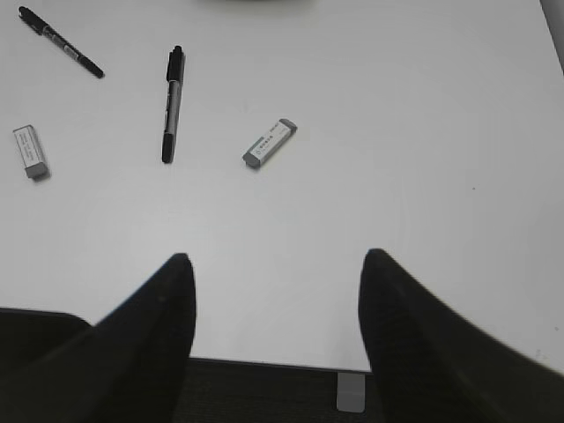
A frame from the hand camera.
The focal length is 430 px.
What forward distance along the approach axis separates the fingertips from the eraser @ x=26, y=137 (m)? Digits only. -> 0.280
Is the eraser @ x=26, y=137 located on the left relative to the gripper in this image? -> yes
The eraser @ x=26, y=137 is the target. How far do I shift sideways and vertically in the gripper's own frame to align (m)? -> left by 0.219, down by 0.040
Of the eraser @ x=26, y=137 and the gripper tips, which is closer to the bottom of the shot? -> the gripper tips
